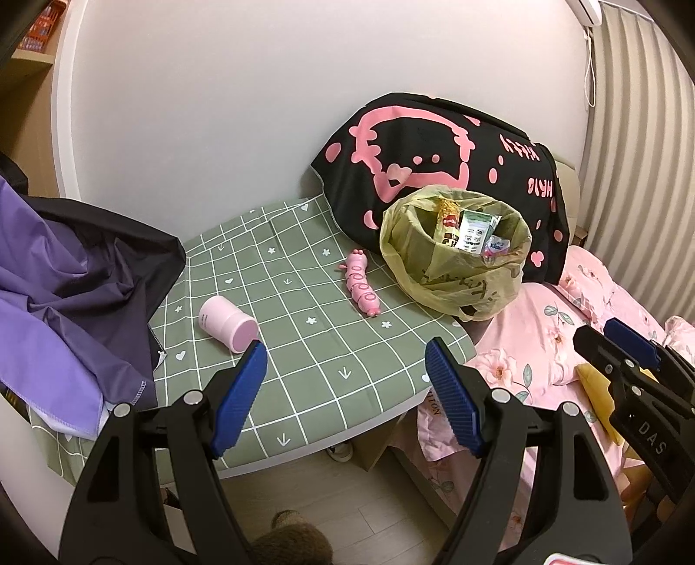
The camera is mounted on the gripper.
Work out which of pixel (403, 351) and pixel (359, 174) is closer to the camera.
pixel (403, 351)

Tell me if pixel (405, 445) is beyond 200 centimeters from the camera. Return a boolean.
false

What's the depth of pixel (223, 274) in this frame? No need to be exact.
around 45 centimeters

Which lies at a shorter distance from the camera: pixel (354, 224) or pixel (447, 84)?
pixel (354, 224)

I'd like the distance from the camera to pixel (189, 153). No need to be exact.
around 40 centimeters

